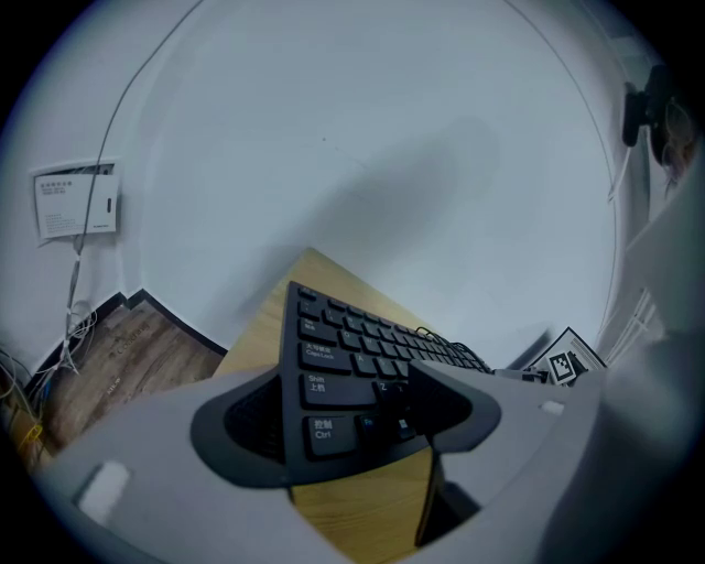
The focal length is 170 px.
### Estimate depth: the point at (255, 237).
370 millimetres

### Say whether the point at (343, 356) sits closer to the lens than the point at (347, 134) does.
yes

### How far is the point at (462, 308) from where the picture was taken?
505 millimetres

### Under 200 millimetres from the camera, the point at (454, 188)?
no

